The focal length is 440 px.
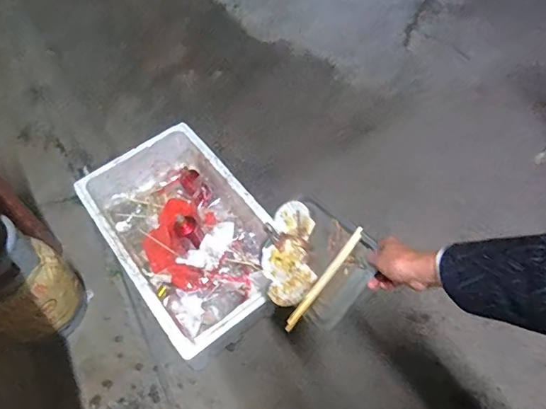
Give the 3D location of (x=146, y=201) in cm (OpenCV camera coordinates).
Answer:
(-49.0, -1.2, 169.0)

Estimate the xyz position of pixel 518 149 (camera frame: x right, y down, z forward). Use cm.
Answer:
(101.8, -22.8, 186.4)

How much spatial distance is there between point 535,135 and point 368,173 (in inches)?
27.66

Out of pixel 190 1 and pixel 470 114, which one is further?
pixel 190 1

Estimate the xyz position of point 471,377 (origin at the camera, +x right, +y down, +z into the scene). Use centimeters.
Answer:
(60.7, 53.1, 137.2)

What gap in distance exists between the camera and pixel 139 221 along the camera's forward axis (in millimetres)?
1672

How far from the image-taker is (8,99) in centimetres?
208.7

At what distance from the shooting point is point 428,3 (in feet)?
8.059

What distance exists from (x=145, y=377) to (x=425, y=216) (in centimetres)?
146.1

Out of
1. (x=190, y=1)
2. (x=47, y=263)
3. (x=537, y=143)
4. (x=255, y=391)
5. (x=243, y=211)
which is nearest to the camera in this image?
(x=47, y=263)

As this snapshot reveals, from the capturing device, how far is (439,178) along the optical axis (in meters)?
2.061

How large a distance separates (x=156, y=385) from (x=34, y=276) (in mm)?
495

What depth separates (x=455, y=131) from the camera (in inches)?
76.47

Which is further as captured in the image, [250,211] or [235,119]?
[235,119]

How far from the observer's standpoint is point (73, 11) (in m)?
2.138

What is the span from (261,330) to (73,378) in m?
0.634

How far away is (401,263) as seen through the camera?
0.661 meters

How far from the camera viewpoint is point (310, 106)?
214.6cm

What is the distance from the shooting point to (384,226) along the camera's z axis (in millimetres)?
2235

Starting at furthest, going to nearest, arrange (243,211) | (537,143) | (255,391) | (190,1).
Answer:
(190,1)
(537,143)
(243,211)
(255,391)

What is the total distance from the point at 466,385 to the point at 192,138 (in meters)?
1.242

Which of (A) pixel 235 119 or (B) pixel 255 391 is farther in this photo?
(A) pixel 235 119

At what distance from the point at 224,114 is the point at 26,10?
3.601 ft
